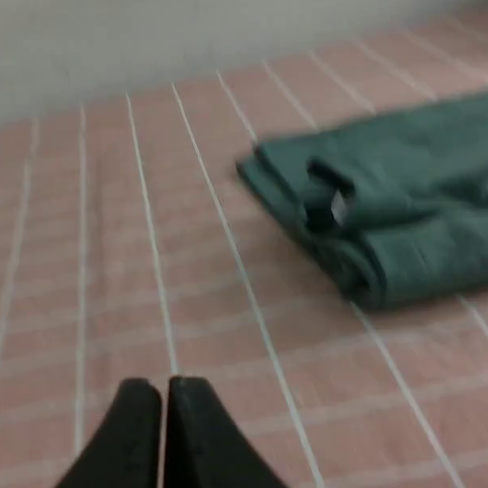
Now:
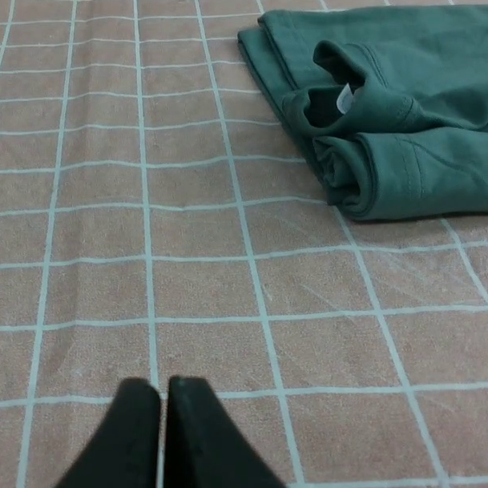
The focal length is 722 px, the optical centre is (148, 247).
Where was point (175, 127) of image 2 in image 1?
[188, 255]
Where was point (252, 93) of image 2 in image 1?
[257, 212]
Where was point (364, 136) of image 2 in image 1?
[364, 234]
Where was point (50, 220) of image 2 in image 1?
[78, 359]
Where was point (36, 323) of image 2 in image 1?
hidden
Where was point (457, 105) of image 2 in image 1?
[449, 190]
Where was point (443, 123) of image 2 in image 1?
[439, 209]
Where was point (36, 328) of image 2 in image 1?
hidden
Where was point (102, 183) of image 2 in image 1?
[124, 316]
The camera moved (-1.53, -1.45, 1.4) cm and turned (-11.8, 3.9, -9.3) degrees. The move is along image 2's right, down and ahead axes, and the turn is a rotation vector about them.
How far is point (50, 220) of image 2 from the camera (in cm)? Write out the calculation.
Match in image 1: (78, 359)
Lens distortion: small
With the camera's turn undone = (78, 359) rotated by (11.8, -3.9, 9.3) degrees = (24, 194)
Disparity in x = 24 - 50 = -26 px
Pixels from centre = 24 - 148 = -124 px
Depth = (focal length * move right - pixels from centre * move ahead) / disparity = (722 * (-1.53) - (-124) * 1.4) / (-26) = (-1104.66 - (-173.6)) / (-26) = -931.06 / (-26) = 35.8 cm
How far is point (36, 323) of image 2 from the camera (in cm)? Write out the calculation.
Match in image 1: hidden, so can't triangulate
Depth by eye ~ 30.7 cm
